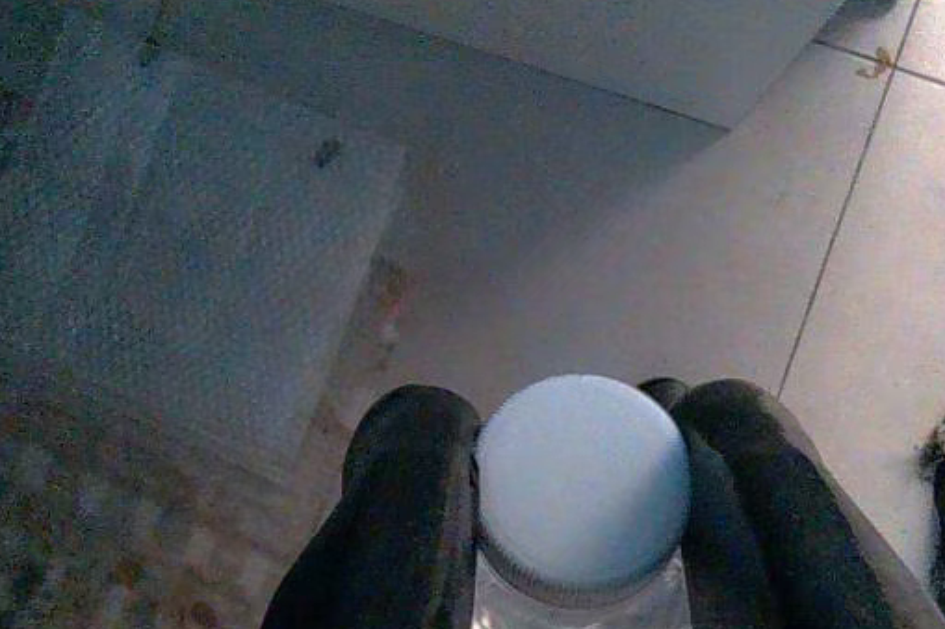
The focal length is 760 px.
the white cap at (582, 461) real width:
24 millimeters.
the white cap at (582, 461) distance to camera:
87 millimeters.
